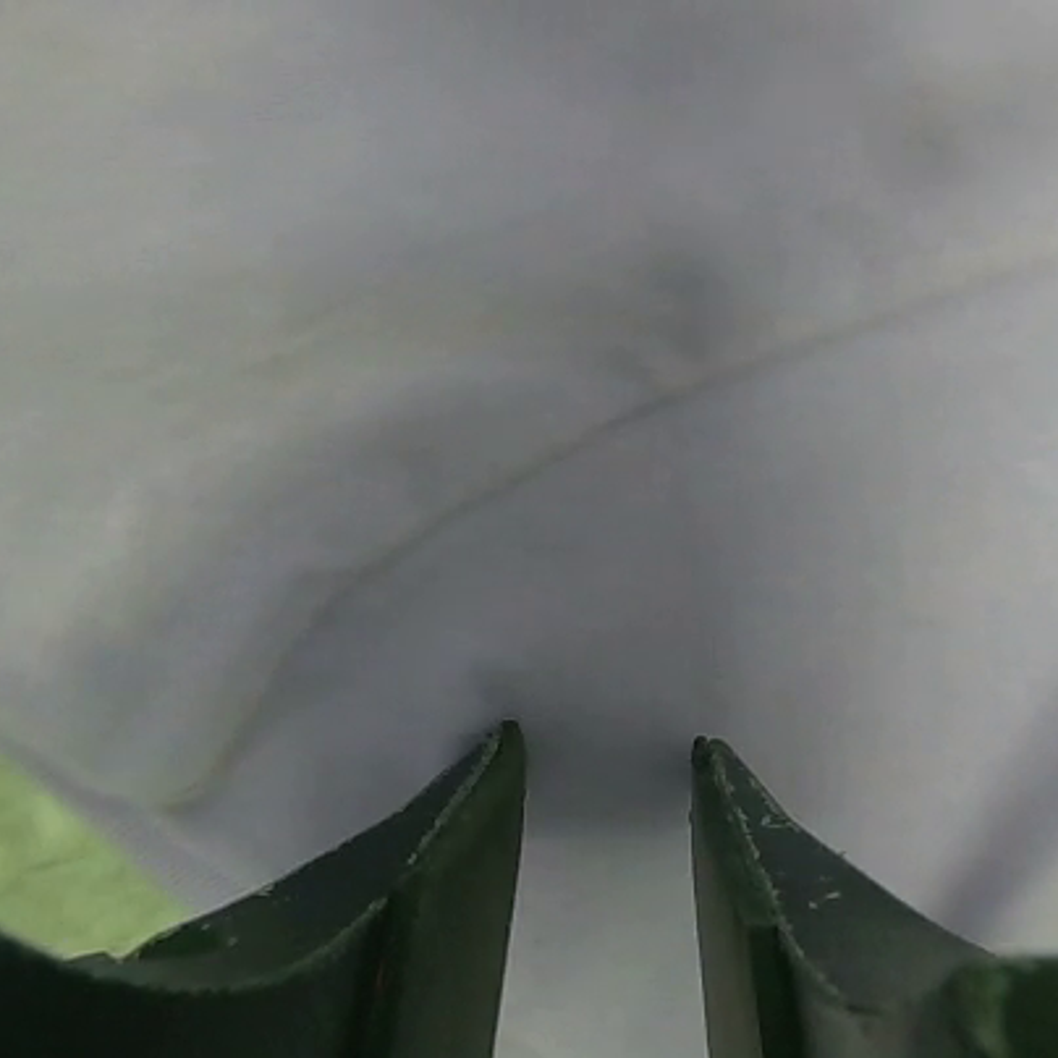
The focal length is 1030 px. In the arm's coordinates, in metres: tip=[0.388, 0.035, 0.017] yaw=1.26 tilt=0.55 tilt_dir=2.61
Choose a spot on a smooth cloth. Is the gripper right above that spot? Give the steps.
Smooth cloth: pixel (860, 394)
Going straight down, the gripper lands at: (600, 734)
Offset right in the picture ≈ 0.037 m
Offset up in the picture ≈ 0.051 m
Picture right, in the arm's axes = (cos(yaw), sin(yaw)) = (cos(1.26), sin(1.26)) = (0.306, 0.952)
Picture up, in the arm's axes = (-sin(yaw), cos(yaw)) = (-0.952, 0.306)
Move = offset right × picture right + offset up × picture up = 0.037 × (0.306, 0.952) + 0.051 × (-0.952, 0.306) = (-0.037, 0.051) m
Goal = tip + move = (0.388, 0.035) + (-0.037, 0.051) = (0.351, 0.086) m
Length of the move = √((-0.037)² + 0.051²) = 0.063 m
Lined up (within 0.02 m)? 0.063 ≥ 0.02, so no
